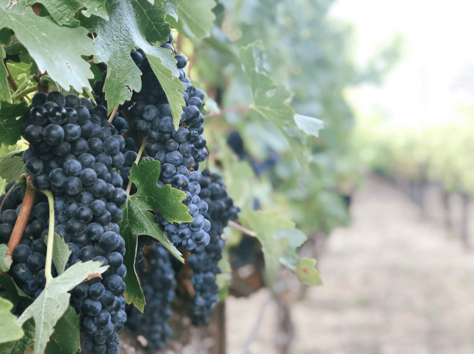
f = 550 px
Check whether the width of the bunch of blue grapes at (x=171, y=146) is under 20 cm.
Yes.
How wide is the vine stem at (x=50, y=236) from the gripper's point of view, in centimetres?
Approx. 0.4 cm.
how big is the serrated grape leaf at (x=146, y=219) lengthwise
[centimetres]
Approx. 12.5 cm.
